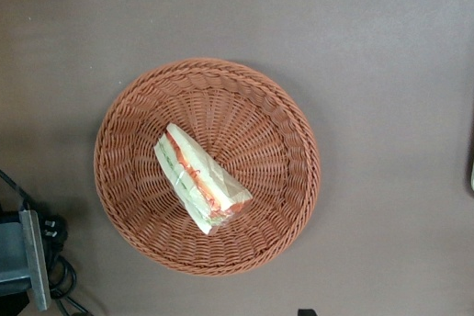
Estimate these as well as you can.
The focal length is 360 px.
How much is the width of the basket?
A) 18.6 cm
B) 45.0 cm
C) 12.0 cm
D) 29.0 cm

D

